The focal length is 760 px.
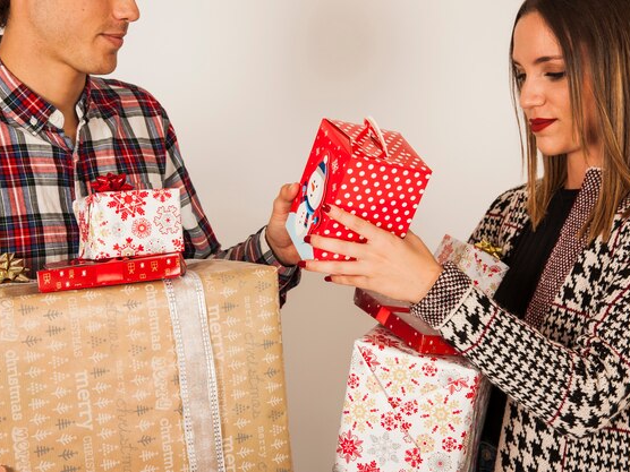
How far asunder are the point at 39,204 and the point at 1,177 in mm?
81

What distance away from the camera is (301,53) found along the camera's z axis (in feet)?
7.85

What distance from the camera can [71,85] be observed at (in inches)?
59.6

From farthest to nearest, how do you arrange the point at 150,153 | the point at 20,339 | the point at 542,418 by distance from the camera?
the point at 150,153 > the point at 542,418 > the point at 20,339

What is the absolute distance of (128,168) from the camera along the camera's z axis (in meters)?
1.57

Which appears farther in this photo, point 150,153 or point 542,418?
point 150,153

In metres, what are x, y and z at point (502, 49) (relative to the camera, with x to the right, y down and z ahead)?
(0.61, -0.60, 2.45)

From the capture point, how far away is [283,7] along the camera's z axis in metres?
2.34

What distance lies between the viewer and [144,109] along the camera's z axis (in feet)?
5.49

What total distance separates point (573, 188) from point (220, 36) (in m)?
1.25

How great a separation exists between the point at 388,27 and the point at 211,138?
0.66m

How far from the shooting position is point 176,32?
7.62ft

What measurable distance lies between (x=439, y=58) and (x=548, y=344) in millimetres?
1391

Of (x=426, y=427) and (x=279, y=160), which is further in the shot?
(x=279, y=160)

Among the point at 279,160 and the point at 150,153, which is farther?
the point at 279,160

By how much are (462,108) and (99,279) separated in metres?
1.64

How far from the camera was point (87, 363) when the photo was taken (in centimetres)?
111

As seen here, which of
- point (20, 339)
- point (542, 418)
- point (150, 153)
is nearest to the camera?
point (20, 339)

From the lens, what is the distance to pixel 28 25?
1.47m

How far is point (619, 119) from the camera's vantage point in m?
1.37

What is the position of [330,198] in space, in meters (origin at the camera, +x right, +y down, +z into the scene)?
(0.02, -0.06, 1.20)

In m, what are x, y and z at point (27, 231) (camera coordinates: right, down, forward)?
(-0.53, -0.01, 1.39)

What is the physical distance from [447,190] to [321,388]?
81 cm
